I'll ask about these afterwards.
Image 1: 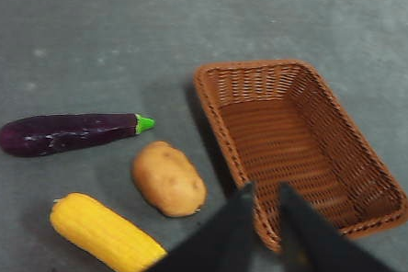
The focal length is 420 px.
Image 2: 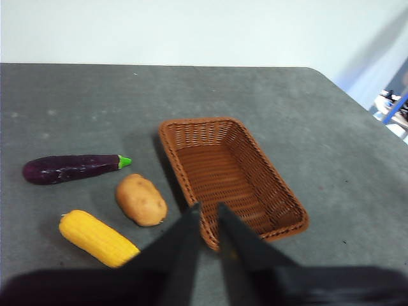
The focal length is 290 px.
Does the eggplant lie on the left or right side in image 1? left
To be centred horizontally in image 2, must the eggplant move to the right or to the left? right
